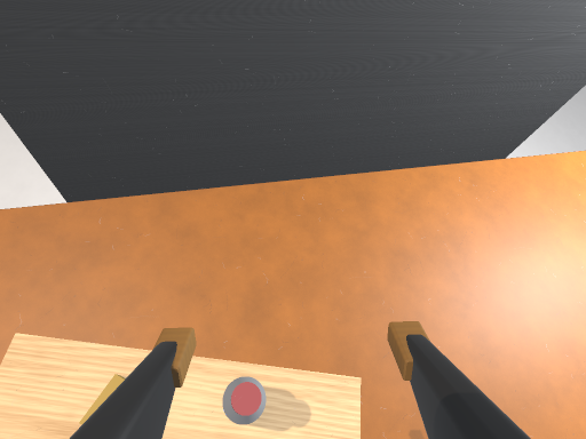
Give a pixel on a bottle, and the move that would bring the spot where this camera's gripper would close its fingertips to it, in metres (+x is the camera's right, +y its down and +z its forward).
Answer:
(244, 400), offset (-0.047, 0.141, 0.233)

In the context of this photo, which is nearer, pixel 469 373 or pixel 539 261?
pixel 469 373

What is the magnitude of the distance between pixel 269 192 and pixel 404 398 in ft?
1.253

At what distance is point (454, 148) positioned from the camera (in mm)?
1079

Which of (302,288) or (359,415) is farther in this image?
(302,288)

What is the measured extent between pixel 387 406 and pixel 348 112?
607 mm

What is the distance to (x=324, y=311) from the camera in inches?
21.41

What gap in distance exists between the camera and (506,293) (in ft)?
2.009

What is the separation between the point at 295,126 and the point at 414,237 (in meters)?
0.377

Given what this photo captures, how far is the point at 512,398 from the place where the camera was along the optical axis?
1.734ft

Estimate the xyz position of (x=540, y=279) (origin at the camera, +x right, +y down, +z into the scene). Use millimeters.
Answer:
(444, 108, 638)

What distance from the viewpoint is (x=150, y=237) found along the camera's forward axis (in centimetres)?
55.4

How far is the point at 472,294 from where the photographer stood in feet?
1.969

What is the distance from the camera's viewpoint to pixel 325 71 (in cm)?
70.3

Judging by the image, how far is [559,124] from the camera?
7.151 feet

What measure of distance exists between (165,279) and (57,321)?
0.472 ft

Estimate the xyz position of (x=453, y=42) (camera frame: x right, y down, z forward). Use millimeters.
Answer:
(322, -354, 714)

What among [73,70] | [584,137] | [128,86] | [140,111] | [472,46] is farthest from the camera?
[584,137]
